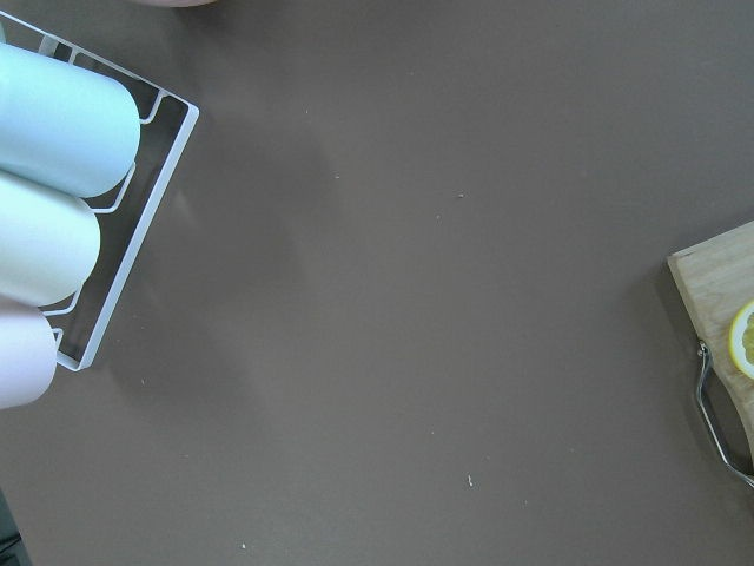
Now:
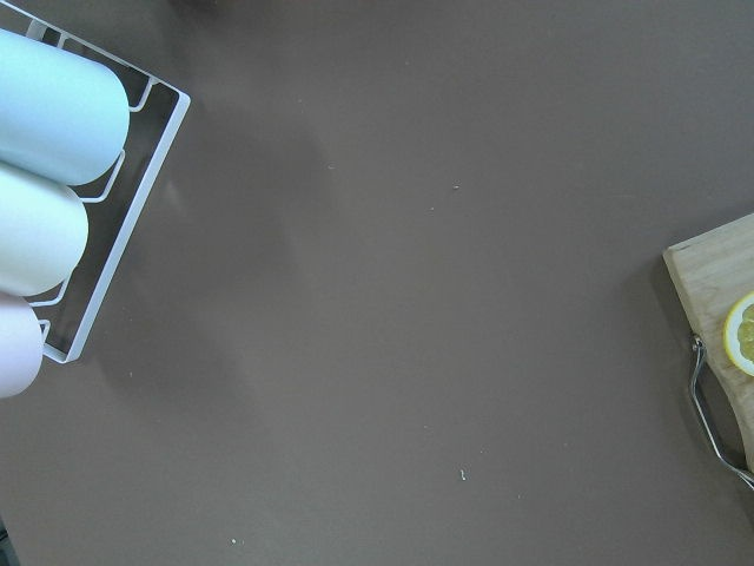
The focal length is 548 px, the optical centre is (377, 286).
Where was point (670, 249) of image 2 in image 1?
[675, 255]
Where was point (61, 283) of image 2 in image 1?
[74, 293]
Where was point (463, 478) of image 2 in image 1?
[470, 483]
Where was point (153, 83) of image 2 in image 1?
[163, 95]
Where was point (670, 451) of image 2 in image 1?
[677, 456]
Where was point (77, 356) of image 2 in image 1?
[89, 364]
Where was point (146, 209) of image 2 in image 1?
[156, 219]
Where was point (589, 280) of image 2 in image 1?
[594, 286]
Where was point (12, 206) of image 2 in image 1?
[26, 219]
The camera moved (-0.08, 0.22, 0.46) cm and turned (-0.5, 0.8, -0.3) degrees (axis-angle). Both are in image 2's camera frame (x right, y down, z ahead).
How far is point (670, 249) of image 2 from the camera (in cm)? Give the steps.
In image 1: (675, 255)
Lens distortion: small
With the camera's turn undone = (675, 255) rotated by (0.5, -0.8, 0.3) degrees = (665, 252)
Disparity in x = 665 - 670 = -5 px, too small to triangulate
Depth by eye ≈ 35.6 cm
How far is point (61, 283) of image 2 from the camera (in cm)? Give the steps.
In image 1: (74, 293)
Lens distortion: small
With the camera's turn undone = (74, 293) rotated by (0.5, -0.8, 0.3) degrees = (64, 287)
Disparity in y = 287 - 283 = 4 px, too small to triangulate
Depth by eye ≈ 42.3 cm
